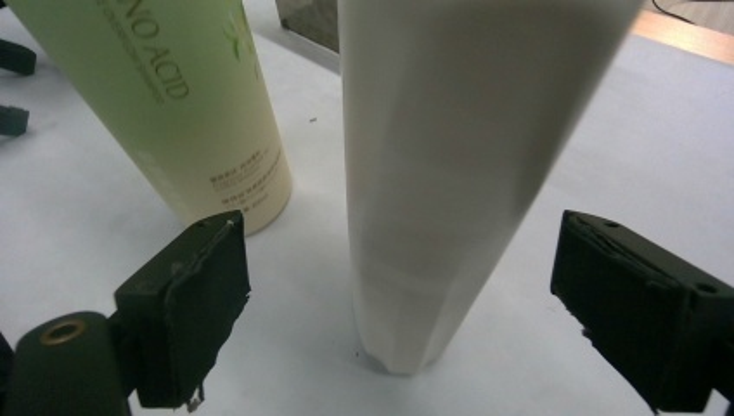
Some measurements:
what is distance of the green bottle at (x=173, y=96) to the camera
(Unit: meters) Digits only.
0.146
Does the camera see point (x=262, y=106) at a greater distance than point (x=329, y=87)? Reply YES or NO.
NO
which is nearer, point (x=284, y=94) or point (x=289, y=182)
point (x=289, y=182)
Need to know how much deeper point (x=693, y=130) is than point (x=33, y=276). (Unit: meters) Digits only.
0.055
